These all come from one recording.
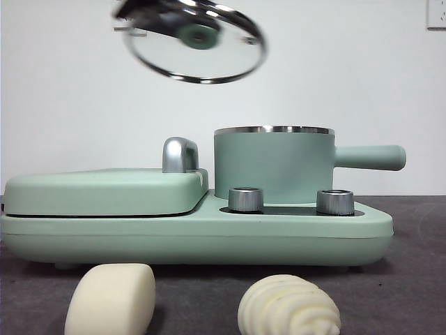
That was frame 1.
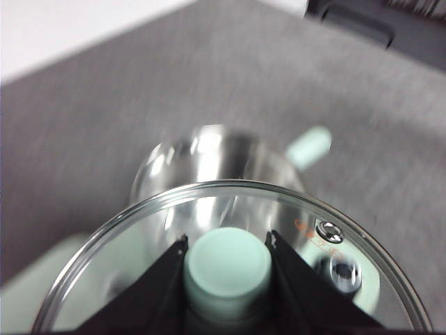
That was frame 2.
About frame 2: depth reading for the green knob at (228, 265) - 100mm
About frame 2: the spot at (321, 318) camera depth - 70mm
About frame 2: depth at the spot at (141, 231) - 164mm
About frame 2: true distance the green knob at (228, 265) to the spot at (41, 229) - 362mm
